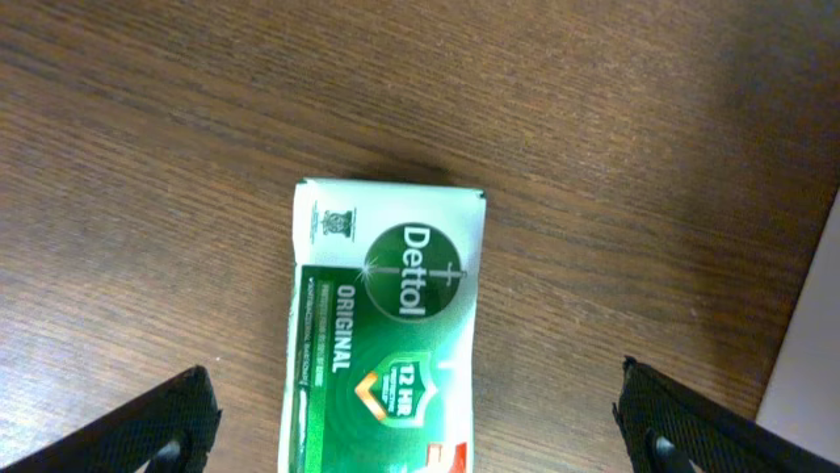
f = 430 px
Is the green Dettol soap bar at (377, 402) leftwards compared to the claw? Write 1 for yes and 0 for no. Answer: 1
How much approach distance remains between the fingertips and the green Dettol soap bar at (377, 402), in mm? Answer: About 13 millimetres, forward only.
